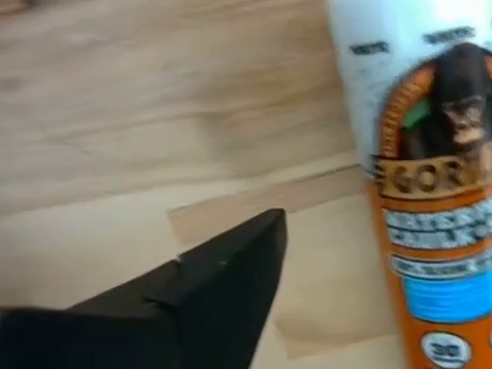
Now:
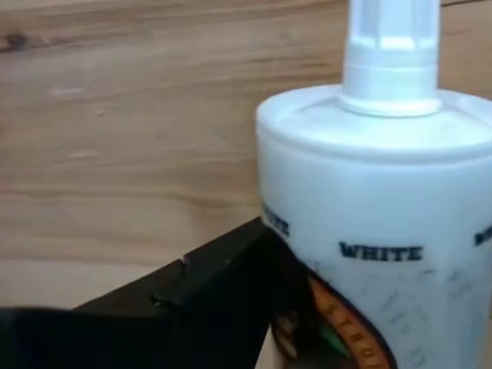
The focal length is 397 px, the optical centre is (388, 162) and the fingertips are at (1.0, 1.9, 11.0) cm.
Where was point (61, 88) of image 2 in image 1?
[77, 35]
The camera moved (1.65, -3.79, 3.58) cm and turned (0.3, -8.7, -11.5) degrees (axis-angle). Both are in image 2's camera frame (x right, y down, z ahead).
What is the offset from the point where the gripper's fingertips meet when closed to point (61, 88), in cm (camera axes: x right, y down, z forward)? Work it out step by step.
In image 1: (77, 35)
Lens distortion: small
With the camera's turn undone = (77, 35) rotated by (-0.3, 8.7, 11.5) degrees = (192, 1)
Parallax in x = 192 − 61 = 131 px
Pixels from centre = 192 − 388 = -196 px
Depth = (focal length × move right − pixels from centre × move ahead) ÷ parallax = (397 × 1.65 − (-196) × 3.58) ÷ 131 = (655.05 − (-701.68)) ÷ 131 = 1356.73 ÷ 131 = 10.4 cm
Right of the camera = (x − centre x) × depth ÷ focal length = (61 − 388) × 10.4 ÷ 397 = -8.6 cm
Down from the camera = (y − centre y) × depth ÷ focal length = (88 − 162) × 10.4 ÷ 397 = -1.9 cm
From the fingertips = (right, down, depth) − fingertips = (-8.6, -1.9, 10.4) − (1.0, 1.9, 11.0) = (-9.6, -3.8, -0.6) cm
Would the fingertips close on that exact spot? no
